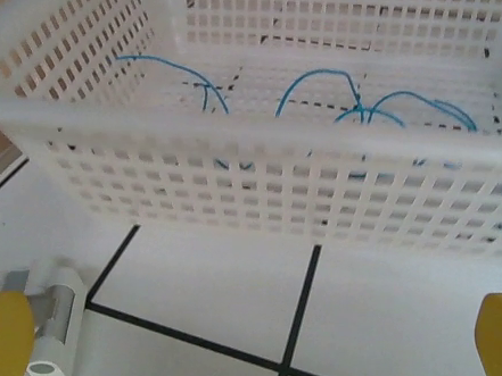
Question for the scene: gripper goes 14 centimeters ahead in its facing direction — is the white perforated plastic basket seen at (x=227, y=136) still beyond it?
No.

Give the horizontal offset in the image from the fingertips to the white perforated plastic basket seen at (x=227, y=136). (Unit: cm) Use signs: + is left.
+0.8

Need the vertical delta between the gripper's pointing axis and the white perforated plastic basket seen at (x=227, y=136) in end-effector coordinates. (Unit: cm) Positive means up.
+1.0

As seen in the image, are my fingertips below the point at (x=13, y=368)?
No.

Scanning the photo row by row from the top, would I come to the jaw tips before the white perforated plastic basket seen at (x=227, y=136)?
No.

